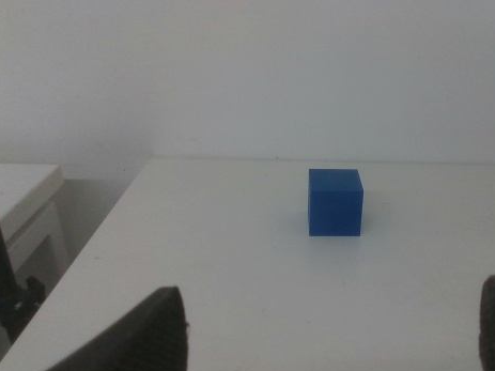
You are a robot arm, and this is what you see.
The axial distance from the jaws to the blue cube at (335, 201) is 33 centimeters.
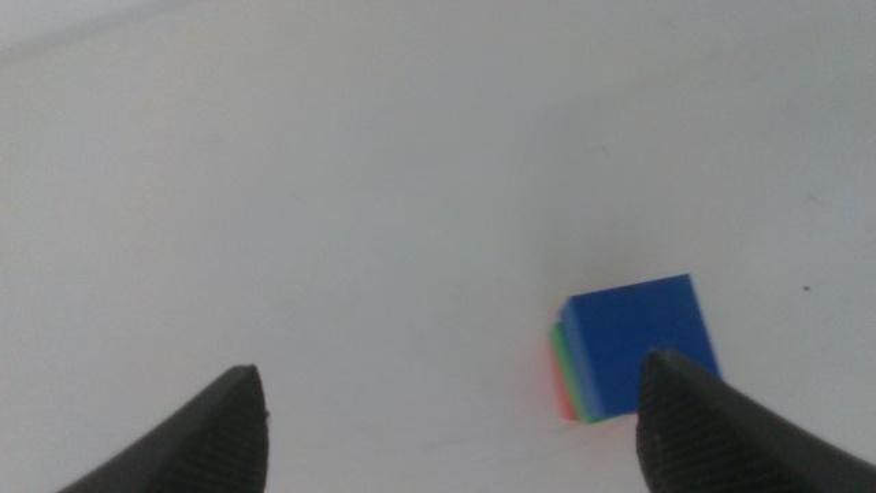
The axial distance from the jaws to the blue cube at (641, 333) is 12 centimeters.
